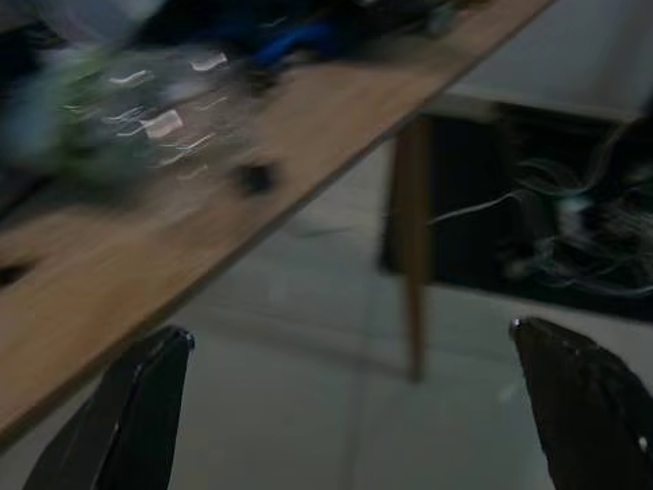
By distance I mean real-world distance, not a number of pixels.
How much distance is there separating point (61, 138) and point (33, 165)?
0.060 ft

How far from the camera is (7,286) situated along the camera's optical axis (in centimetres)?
19.8

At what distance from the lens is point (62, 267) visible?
0.210 meters

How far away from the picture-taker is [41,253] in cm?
21.3

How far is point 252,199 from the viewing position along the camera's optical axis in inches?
10.17

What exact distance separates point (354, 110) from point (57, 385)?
23.5cm

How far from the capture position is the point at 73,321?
0.632 ft

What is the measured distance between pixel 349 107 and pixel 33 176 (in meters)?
0.186

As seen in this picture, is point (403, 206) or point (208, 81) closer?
point (208, 81)

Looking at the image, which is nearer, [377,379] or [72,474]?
[72,474]

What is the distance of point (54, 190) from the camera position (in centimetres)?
23.7

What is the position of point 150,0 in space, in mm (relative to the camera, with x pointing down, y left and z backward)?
(-145, 104, -326)

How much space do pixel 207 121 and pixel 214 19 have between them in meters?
0.134

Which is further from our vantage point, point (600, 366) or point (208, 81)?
point (208, 81)

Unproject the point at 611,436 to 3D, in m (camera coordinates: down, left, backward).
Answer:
(0.027, -0.040, -0.078)

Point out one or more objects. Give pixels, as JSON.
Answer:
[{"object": "crumpled clear bottle", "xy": [133, 118]}]

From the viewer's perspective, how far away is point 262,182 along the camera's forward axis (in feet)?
0.866

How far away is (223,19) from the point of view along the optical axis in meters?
0.365
